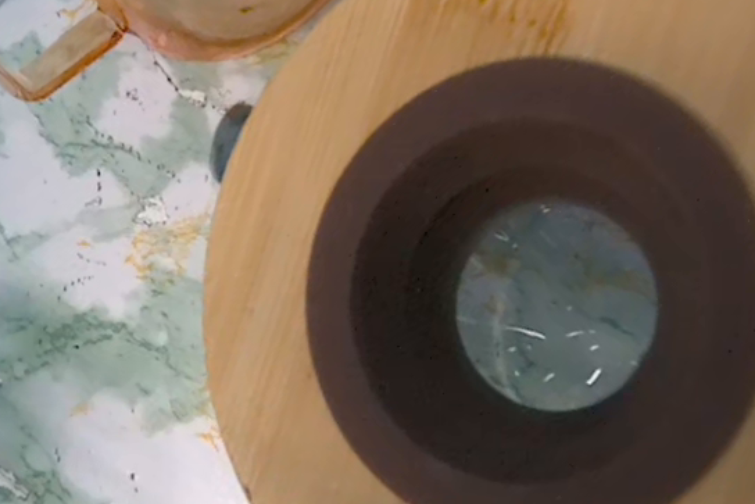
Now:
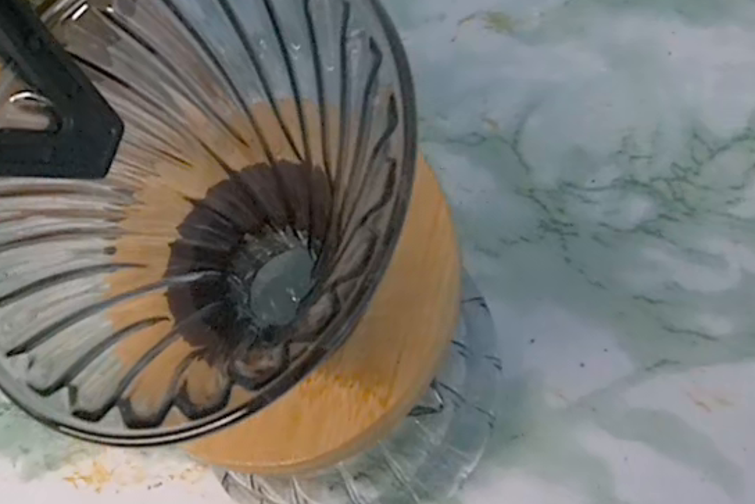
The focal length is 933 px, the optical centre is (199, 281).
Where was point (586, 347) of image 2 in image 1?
out of view
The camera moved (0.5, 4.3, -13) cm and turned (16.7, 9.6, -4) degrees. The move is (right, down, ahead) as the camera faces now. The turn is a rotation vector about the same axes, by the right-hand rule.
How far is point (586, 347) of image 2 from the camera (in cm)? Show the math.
Same point in image 1: out of view, so can't triangulate
Estimated depth ≈ 31.6 cm
